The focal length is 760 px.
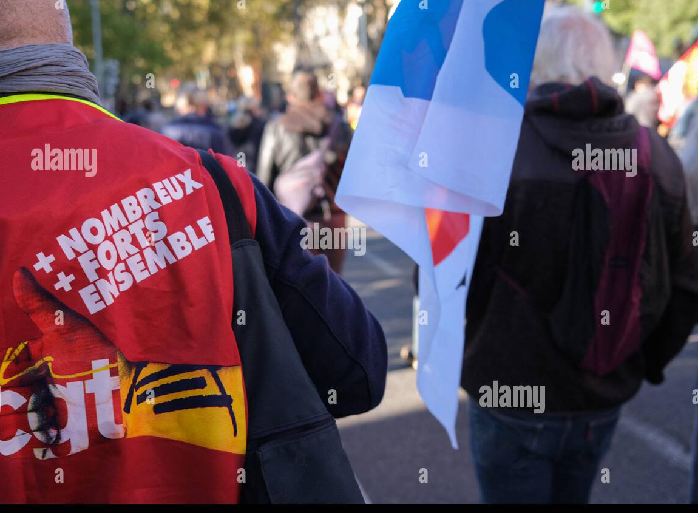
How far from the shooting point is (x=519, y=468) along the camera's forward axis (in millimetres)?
2371

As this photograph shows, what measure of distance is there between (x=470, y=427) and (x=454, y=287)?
73cm

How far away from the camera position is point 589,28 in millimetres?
2352

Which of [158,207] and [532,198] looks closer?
[158,207]

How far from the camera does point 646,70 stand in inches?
398

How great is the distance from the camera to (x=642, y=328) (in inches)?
91.1

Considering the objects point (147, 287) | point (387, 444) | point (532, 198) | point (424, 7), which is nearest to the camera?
point (147, 287)

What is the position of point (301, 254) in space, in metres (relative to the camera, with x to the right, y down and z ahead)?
(-0.09, 0.00, 1.52)

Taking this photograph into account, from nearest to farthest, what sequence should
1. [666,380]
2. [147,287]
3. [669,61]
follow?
[147,287], [666,380], [669,61]

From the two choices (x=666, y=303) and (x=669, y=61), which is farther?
(x=669, y=61)

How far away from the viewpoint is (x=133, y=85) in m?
44.8

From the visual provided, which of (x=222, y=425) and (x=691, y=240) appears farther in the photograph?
(x=691, y=240)

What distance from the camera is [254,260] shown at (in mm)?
1411

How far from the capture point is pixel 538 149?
7.38 feet

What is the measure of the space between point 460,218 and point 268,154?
3783 millimetres

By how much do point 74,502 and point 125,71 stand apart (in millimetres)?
37541

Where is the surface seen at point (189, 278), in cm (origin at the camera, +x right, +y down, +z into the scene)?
(-28, 4, 135)

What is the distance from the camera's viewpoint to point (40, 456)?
1305 millimetres

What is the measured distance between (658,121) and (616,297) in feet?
31.1

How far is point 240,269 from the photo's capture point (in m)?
1.40

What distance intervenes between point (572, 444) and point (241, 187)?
4.82 ft

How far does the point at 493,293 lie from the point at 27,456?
147cm

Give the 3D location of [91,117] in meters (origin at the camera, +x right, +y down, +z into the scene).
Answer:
(-0.47, -0.25, 1.38)
